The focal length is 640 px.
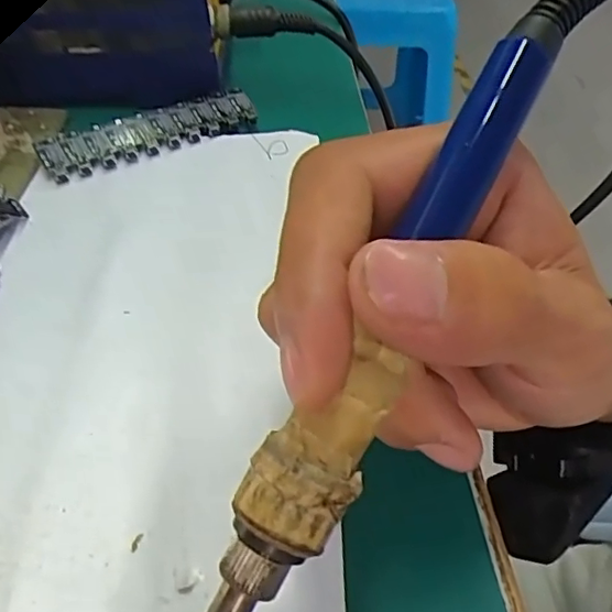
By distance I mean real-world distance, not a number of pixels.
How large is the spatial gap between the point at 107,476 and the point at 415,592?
0.302 feet

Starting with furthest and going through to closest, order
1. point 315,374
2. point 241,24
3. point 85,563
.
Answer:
point 241,24 → point 85,563 → point 315,374

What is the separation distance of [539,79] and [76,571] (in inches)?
6.46

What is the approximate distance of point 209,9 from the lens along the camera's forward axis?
1.048ft

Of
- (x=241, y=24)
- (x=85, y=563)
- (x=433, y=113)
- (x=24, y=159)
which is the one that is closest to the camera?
(x=85, y=563)

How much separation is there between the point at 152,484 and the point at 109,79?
236 millimetres

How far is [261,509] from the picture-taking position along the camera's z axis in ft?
0.402

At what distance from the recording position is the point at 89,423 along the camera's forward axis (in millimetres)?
200

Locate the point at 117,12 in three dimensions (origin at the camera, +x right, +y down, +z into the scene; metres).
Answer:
(-0.091, -0.141, 0.308)

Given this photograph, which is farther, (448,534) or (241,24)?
(241,24)

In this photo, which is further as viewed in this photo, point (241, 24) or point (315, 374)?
point (241, 24)

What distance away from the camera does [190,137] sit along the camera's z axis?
0.316 meters

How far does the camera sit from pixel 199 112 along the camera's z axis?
32.2cm

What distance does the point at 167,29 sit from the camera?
31.7cm

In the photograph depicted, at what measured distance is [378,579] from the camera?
0.542 feet

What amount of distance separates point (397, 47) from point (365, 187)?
123.1 cm

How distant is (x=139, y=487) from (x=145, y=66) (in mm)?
231

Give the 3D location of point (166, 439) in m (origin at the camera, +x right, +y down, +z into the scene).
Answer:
(-0.042, 0.041, 0.195)

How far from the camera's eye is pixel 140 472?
0.187 metres

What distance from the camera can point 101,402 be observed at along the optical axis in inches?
8.17

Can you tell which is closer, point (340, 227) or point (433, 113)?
point (340, 227)

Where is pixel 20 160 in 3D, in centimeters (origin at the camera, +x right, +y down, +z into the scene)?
(-13.3, -6.8, 29.9)

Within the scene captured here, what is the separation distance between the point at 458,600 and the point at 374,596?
21 mm
